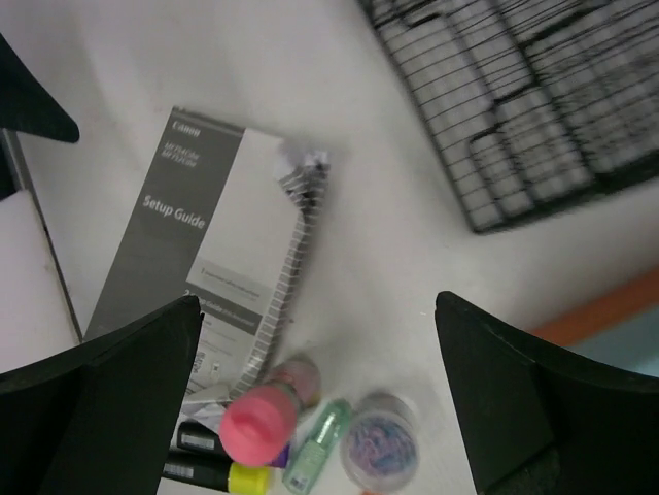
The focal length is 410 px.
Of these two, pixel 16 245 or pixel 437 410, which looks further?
pixel 16 245

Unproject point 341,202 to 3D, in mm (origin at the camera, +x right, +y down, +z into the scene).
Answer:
(9, -44, 372)

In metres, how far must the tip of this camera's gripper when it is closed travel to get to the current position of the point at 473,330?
0.059

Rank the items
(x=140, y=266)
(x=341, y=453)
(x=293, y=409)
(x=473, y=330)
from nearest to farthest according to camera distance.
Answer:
(x=473, y=330) → (x=293, y=409) → (x=341, y=453) → (x=140, y=266)

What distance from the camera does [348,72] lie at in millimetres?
381

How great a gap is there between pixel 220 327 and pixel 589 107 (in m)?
0.372

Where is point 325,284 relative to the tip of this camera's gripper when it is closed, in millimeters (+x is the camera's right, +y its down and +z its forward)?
(0, 11, 220)

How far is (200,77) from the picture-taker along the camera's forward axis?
406 millimetres

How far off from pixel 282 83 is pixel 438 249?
21.6cm

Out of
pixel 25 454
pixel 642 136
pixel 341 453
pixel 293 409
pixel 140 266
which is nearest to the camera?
pixel 25 454

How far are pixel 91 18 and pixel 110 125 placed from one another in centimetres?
12.4

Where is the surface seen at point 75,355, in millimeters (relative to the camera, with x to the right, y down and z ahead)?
(-58, 24, 90)

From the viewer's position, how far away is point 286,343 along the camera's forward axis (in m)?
0.370

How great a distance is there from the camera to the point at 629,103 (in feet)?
1.109

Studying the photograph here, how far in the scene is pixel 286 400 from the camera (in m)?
0.254

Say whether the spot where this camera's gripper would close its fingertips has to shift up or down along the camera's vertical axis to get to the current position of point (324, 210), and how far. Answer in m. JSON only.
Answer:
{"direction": "up", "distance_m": 0.055}

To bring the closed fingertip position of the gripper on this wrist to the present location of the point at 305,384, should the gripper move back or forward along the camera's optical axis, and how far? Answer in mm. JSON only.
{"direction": "forward", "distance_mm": 169}

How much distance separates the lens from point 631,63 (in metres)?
0.340

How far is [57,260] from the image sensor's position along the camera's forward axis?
41.9cm

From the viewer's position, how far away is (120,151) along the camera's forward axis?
16.30 inches

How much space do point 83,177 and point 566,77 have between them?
472mm

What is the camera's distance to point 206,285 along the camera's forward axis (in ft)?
1.221

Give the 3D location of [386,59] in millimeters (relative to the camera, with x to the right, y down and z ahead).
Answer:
(51, -177, 376)

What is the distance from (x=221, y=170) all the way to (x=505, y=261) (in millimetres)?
268

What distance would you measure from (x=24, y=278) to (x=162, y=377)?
409 mm

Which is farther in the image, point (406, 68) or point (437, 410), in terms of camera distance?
point (406, 68)
